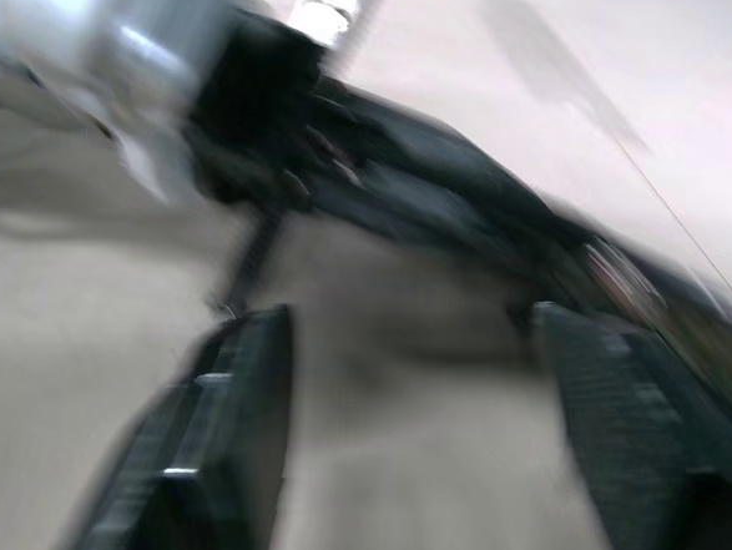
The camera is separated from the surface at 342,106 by 126 mm.
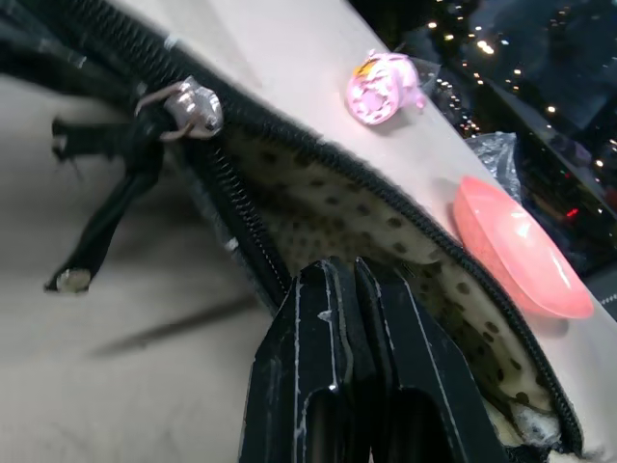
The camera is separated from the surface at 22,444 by 96 mm.
